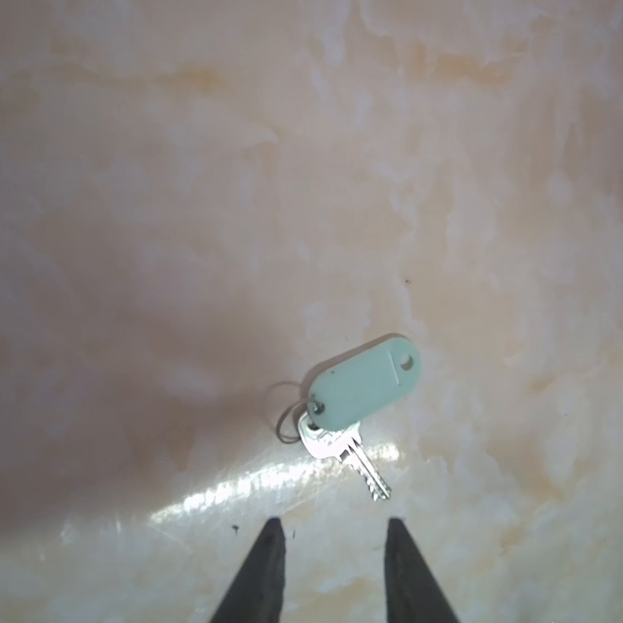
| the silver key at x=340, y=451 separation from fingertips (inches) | 1.8 |
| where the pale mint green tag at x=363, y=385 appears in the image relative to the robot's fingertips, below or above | above |
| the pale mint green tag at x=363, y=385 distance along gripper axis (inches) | 2.1 |
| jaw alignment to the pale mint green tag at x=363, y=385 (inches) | 0.4 to the right, 0.3 up |
